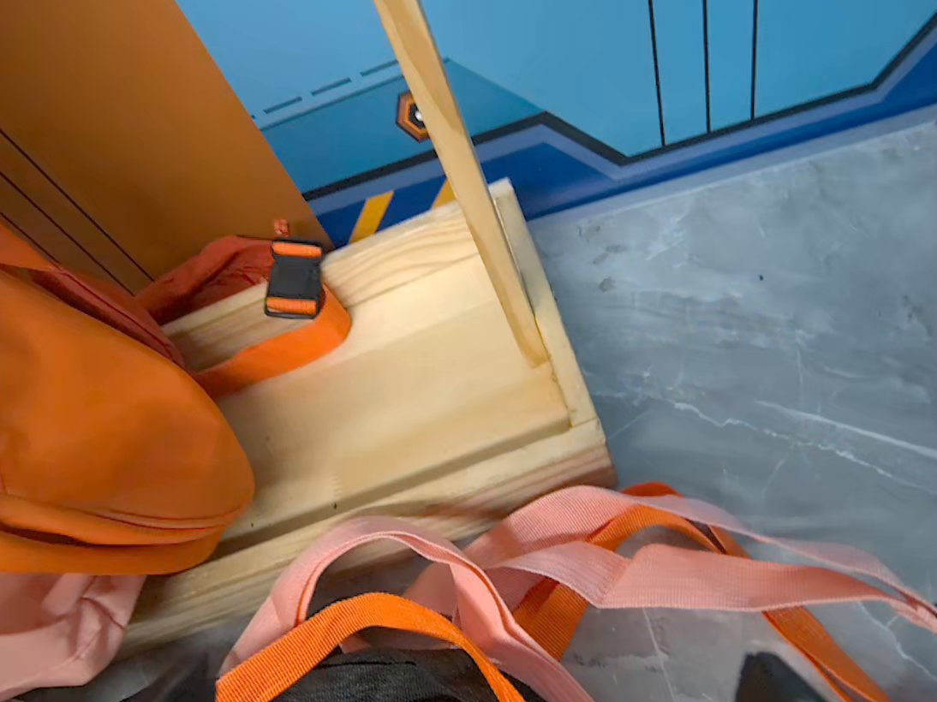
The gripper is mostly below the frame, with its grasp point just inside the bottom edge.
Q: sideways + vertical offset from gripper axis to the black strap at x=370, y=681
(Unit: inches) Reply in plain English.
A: To line the gripper up with the black strap at x=370, y=681 in its own frame, it should move 2 in left and 7 in down.
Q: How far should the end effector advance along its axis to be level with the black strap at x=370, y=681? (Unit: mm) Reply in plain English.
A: Along the gripper's pointing direction, the black strap at x=370, y=681 lies ahead of the fingertips by 128 mm.
